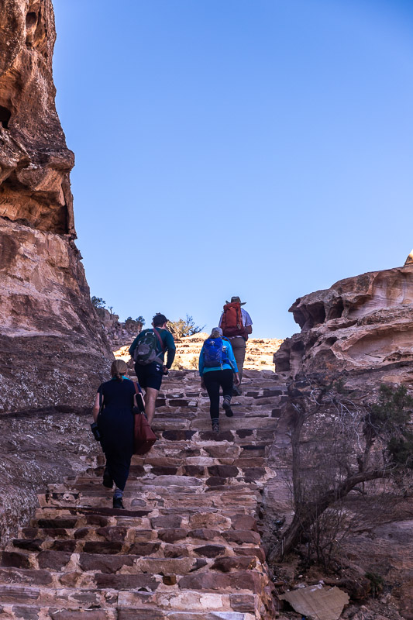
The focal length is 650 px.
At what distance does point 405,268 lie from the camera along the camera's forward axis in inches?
494

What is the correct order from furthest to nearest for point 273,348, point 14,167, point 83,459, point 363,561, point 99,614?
point 273,348 → point 14,167 → point 83,459 → point 363,561 → point 99,614

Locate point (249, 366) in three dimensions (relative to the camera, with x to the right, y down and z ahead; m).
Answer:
(1.35, 1.77, 20.27)

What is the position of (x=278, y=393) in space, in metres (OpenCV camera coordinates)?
(1.25, 1.45, 11.30)

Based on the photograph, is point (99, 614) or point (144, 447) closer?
point (99, 614)

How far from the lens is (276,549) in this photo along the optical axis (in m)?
6.45

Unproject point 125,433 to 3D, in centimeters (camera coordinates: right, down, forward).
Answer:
(-84, 128, 673)

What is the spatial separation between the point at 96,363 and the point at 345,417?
13.2 feet

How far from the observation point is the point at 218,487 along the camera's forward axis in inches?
291

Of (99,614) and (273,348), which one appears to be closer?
(99,614)

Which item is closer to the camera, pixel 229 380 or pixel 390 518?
pixel 390 518

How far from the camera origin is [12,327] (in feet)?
32.6

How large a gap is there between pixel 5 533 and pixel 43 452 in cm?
184

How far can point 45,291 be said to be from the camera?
440 inches

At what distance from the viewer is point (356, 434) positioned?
23.9 ft

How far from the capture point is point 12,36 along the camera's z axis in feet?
32.7

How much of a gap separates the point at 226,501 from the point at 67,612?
2450mm

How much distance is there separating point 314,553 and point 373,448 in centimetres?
167

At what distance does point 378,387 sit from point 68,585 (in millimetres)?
5370

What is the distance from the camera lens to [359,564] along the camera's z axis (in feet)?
20.9

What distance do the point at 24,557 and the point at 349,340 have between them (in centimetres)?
686

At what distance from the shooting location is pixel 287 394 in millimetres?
10391

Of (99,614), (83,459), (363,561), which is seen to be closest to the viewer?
(99,614)
